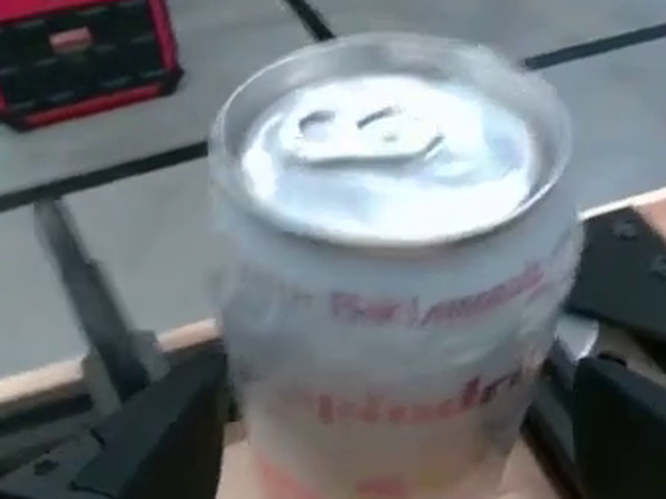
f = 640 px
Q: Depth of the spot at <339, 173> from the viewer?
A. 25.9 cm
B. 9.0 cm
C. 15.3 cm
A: B.
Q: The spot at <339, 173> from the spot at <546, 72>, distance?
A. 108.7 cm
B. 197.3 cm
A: B.
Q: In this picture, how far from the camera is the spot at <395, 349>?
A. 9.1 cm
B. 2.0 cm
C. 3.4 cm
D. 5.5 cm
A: A.
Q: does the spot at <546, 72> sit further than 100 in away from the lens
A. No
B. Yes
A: A.
